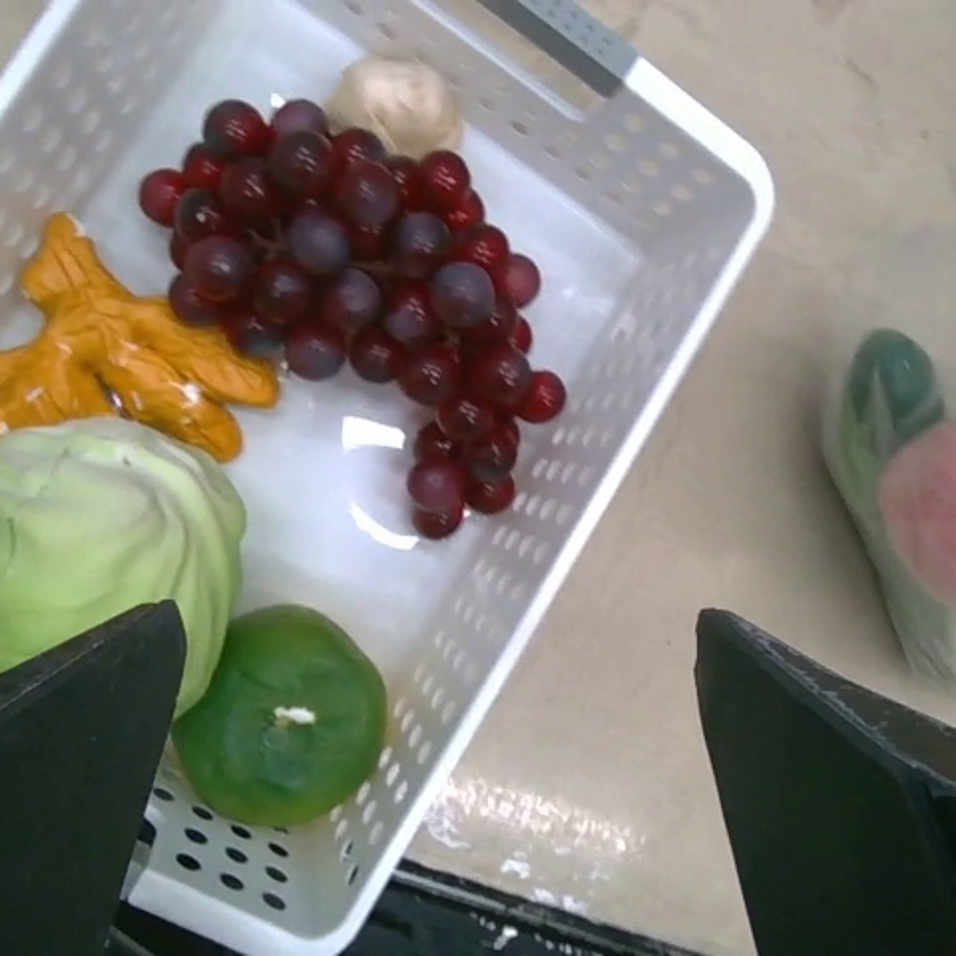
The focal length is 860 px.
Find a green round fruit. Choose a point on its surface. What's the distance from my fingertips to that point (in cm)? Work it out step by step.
Where the fingertips would meet: pixel (436, 624), depth ~ 14.8 cm
Green round fruit: pixel (277, 737), depth ~ 27.8 cm
Forward = object depth - fingertip depth = 27.8 - 14.8 = 13.0 cm
Right of the fingertips ~ -5.8 cm
Down from the fingertips ~ 5.9 cm
Total distance = sqrt(forward**2 + right**2 + down**2) = sqrt(13.0**2 + (-5.8)**2 + 5.9**2) = 15.4 cm
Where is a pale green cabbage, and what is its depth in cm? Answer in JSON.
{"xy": [84, 526], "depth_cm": 21.8}
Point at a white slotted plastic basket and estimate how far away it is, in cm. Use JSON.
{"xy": [624, 184], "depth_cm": 32.1}
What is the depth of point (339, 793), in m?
0.289
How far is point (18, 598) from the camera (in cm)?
21.1
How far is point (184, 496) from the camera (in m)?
0.244
